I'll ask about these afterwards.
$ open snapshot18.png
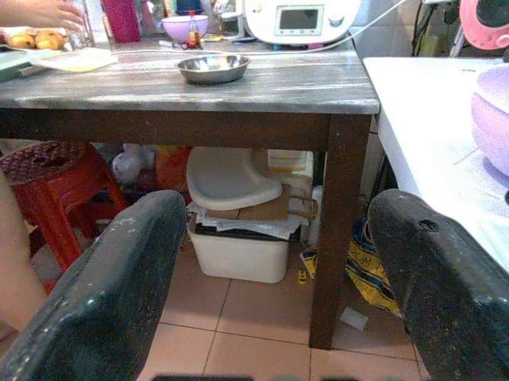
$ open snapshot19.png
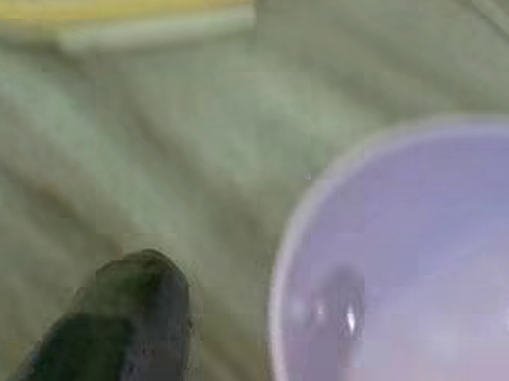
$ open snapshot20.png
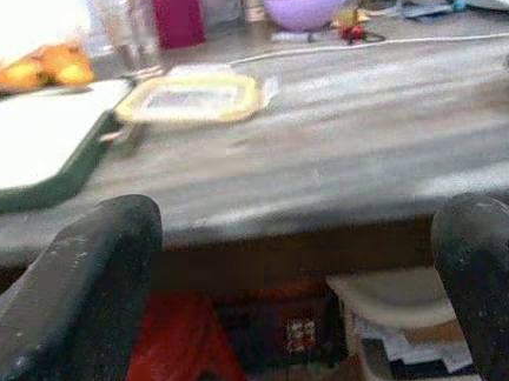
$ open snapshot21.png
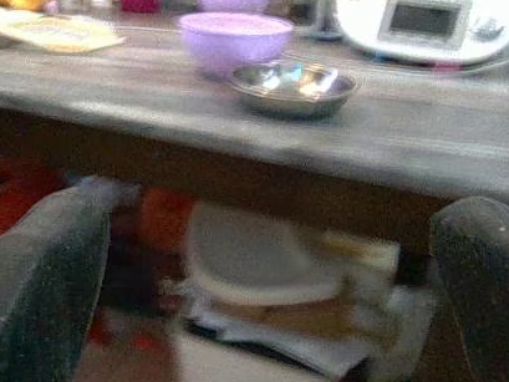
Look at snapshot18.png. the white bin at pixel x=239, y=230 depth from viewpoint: 95.4 centimeters
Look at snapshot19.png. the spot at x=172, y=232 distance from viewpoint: 20.4 centimeters
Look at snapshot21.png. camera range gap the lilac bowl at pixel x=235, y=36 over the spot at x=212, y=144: 10.3 centimeters
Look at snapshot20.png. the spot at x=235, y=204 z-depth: 33.1 centimeters
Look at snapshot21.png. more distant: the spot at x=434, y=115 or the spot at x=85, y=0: The spot at x=85, y=0
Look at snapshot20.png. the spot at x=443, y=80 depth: 47.2 centimeters
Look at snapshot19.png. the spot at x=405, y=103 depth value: 27.3 centimeters
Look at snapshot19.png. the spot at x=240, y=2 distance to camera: 29.9 centimeters
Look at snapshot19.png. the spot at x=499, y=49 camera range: 31.8 centimeters
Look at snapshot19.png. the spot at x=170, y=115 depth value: 24.1 centimeters
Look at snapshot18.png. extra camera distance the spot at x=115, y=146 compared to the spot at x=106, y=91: 68.1 centimeters
